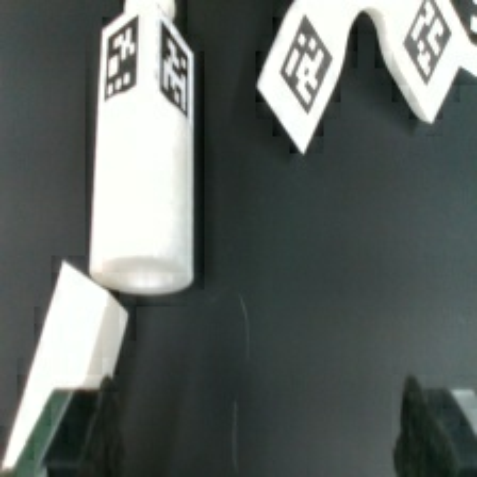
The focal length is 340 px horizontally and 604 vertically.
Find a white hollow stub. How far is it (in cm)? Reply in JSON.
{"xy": [143, 192], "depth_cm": 13.2}
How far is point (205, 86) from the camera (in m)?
0.185
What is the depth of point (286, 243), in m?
0.173
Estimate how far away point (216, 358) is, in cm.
16.1
